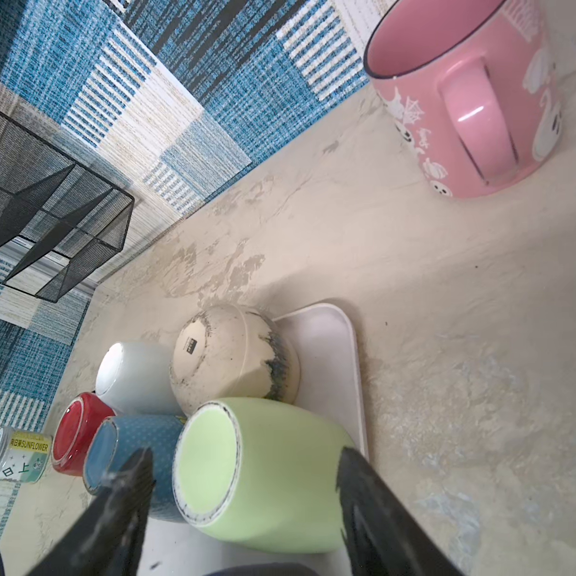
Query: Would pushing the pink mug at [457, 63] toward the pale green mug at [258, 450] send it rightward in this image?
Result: no
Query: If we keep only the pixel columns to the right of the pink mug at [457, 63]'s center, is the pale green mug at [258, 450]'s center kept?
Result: no
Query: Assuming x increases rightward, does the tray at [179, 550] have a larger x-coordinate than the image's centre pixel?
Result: no
